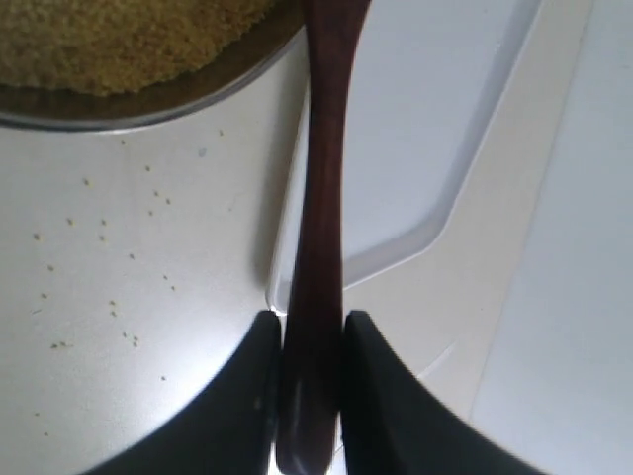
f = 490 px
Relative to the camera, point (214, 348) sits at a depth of 29.8 cm.
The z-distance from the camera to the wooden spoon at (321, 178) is 10.7 cm.
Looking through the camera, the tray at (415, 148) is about 33.3 cm away.
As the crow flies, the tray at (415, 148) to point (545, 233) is 34.9 cm.
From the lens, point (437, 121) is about 33.3 cm away.
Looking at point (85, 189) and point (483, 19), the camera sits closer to point (85, 189).
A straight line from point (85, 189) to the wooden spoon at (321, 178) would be 11.7 cm long.
